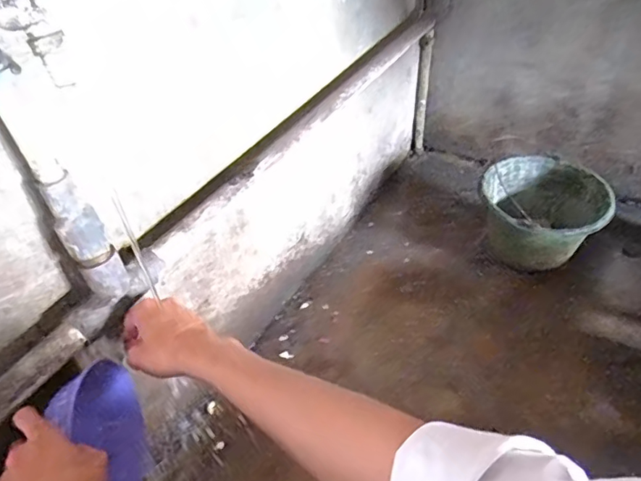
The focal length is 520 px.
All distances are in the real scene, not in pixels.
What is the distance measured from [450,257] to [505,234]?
0.412 feet

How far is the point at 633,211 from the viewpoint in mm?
1240

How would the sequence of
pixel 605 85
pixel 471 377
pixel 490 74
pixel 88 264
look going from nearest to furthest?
pixel 88 264 < pixel 471 377 < pixel 605 85 < pixel 490 74

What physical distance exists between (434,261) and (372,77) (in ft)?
1.366

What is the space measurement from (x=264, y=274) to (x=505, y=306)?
47.5 cm

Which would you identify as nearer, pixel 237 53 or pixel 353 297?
pixel 237 53

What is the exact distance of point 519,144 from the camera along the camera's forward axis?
4.182 feet

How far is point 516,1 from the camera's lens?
106.5 cm

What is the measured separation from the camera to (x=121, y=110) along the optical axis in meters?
0.560

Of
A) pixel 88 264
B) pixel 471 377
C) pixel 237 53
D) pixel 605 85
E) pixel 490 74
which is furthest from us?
pixel 490 74

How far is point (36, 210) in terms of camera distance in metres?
0.504

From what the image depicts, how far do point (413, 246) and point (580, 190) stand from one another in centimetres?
35.7

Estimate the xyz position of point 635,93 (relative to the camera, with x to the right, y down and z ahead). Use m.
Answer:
(0.627, -0.292, 1.056)

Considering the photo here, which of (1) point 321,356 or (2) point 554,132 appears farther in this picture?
(2) point 554,132

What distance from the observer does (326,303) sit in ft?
3.495

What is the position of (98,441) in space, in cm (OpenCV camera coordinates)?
(-22.3, 20.2, 52.3)

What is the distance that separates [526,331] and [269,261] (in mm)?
490

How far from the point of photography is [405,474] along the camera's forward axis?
0.951 feet

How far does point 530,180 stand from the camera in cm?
113.5

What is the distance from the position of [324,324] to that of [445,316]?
23.3 centimetres

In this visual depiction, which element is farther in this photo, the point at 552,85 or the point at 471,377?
the point at 552,85

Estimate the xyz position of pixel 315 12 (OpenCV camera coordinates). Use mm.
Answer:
(-8, -357, 821)

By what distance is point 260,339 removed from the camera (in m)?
0.995
